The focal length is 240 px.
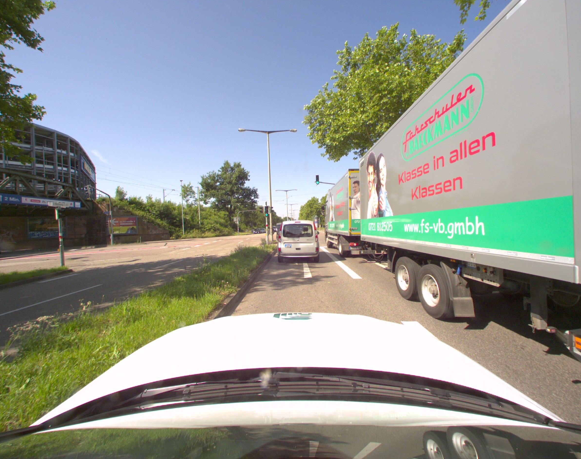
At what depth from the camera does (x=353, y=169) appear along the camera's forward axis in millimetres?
9269

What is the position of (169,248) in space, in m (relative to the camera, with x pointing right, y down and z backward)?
(-11.81, 1.79, -23.27)

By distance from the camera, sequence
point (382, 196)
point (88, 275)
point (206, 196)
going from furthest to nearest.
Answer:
point (206, 196) → point (88, 275) → point (382, 196)

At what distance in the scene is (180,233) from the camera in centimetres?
4179

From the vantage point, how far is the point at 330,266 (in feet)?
28.4

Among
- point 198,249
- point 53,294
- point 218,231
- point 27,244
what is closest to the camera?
point 53,294

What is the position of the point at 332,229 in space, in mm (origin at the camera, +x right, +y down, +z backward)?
(2447, -29, -13794)

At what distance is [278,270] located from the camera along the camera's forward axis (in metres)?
8.20

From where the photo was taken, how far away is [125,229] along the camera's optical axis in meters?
36.3

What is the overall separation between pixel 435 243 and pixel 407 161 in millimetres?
1636

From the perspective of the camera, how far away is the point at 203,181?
2596 inches

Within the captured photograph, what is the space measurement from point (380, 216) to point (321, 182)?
53.5 ft

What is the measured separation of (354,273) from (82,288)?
8237 mm

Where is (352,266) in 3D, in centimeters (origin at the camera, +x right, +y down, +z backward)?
(227, 133, -872)

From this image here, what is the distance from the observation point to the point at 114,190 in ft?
126

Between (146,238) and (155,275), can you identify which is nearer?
(155,275)

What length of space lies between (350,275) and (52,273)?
482 inches

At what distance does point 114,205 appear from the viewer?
118 feet

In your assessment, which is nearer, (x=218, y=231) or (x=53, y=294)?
(x=53, y=294)

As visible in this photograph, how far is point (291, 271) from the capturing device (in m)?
8.27

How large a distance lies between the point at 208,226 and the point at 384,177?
150ft

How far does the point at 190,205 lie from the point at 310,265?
50484 mm

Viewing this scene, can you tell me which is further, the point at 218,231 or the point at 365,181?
the point at 218,231
